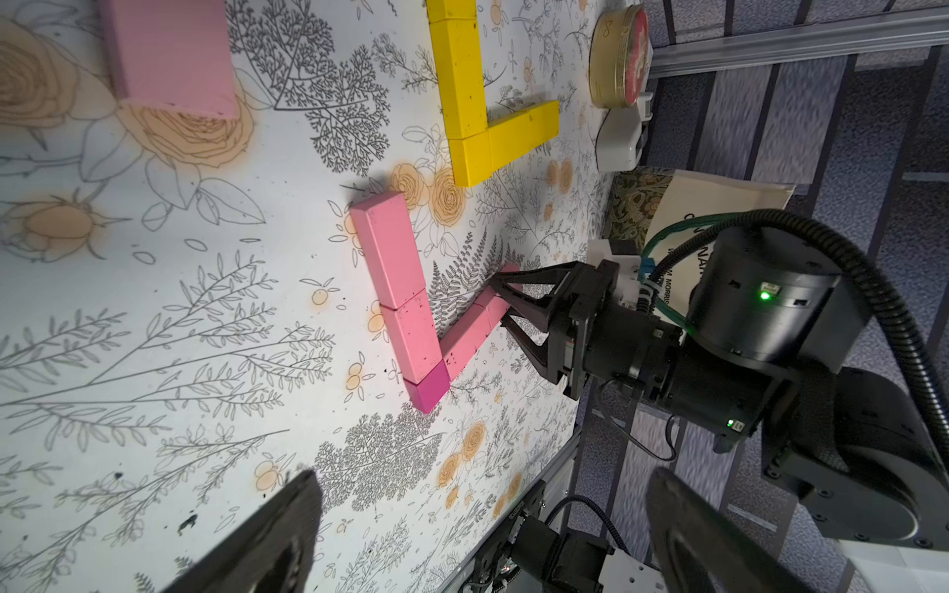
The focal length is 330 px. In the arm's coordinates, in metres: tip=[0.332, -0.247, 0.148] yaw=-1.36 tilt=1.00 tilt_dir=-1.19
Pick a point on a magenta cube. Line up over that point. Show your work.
Magenta cube: at (430, 392)
Spot straight below the gripper: (263, 359)
Error right in the picture ~ 0.097 m
Error up in the picture ~ -0.066 m
Picture right, in the arm's axes = (cos(yaw), sin(yaw)) = (cos(-1.36), sin(-1.36)) = (0.209, -0.978)
Picture up, in the arm's axes = (-sin(yaw), cos(yaw)) = (0.978, 0.209)
Move = error right * picture right + error up * picture up = 0.097 * (0.209, -0.978) + (-0.066) * (0.978, 0.209) = (-0.044, -0.109) m
Goal = tip + move = (0.332, -0.247) + (-0.044, -0.109) = (0.288, -0.356) m
Distance to move = sqrt((-0.044)**2 + (-0.109)**2) = 0.118 m
Lined up before moving (within 0.02 m)? 0.118 >= 0.02, so no
